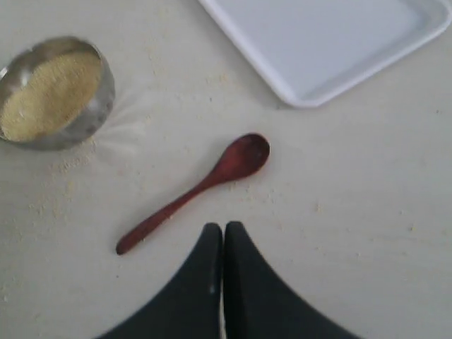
aim check on the dark reddish wooden spoon at column 247, row 155, tolerance 4 centimeters
Write 1 for yes and 0 for no.
0
Please give the horizontal and the vertical move that line up the jaws with the white tray at column 313, row 49. In cm, please. A rough figure will do.
Right 10 centimeters, then up 5 centimeters.
The white tray at column 313, row 49: still ahead of the fingertips after they advance 50 centimeters in the direction they face? Write 1 for yes and 0 for no.
0
